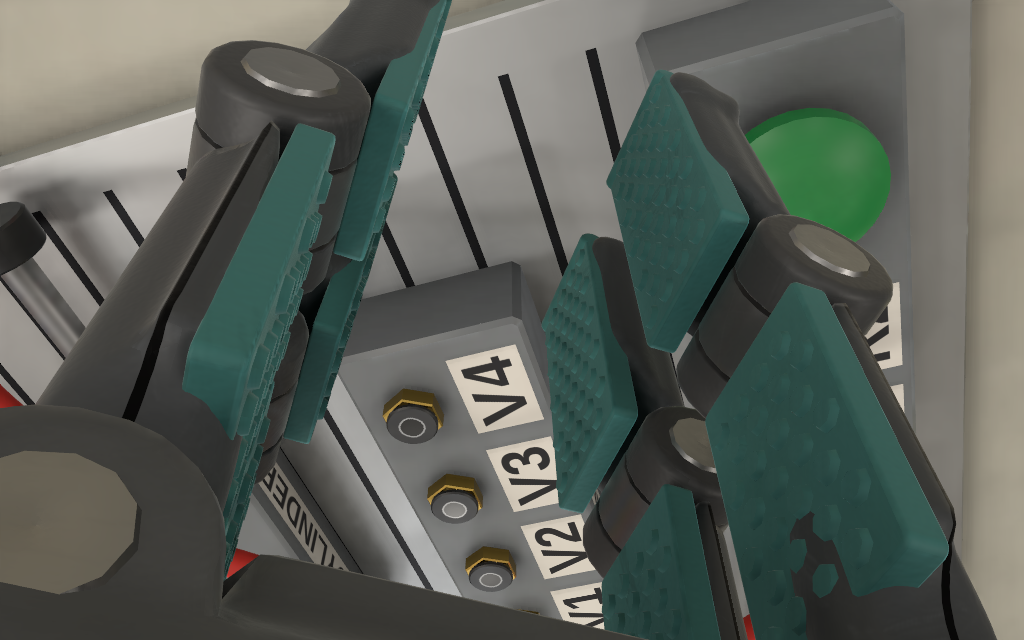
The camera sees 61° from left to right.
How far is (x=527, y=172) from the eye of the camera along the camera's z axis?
261 mm

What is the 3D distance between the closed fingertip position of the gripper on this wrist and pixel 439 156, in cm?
13.6

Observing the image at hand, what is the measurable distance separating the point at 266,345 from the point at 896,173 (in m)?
0.208

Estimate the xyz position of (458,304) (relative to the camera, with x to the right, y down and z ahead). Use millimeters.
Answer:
(-16, -5, 269)

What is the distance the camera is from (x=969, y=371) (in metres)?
0.326

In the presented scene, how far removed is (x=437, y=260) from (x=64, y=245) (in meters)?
0.117

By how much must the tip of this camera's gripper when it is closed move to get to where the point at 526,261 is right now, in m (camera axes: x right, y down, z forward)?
(0.006, -0.005, 0.152)

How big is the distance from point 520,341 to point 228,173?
190 millimetres

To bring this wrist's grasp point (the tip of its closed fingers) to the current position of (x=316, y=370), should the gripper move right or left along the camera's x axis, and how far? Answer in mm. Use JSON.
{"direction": "left", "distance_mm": 22}

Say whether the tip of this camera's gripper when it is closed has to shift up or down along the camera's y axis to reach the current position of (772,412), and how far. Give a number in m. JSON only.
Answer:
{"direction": "down", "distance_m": 0.022}

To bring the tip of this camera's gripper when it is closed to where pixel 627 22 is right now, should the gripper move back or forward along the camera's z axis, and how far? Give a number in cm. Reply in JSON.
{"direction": "forward", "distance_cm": 10.6}

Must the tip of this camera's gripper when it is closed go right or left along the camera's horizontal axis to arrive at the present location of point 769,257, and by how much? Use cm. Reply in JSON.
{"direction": "right", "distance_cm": 2.8}

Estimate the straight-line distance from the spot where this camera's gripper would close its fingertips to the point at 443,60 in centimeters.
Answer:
12.7

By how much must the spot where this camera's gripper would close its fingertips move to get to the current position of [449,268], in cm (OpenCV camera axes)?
(-1.8, -0.3, 15.4)

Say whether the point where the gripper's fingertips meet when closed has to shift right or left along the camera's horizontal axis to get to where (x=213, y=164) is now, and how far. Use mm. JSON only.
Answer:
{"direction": "left", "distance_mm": 24}

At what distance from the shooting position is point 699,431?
111mm

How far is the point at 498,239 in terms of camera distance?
276 mm

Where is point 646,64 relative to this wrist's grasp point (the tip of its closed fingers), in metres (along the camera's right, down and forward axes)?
(0.036, -0.051, 0.093)

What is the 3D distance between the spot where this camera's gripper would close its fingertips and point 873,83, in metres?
0.130

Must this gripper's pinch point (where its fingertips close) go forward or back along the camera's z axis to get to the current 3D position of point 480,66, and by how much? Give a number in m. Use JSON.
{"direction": "forward", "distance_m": 0.113}
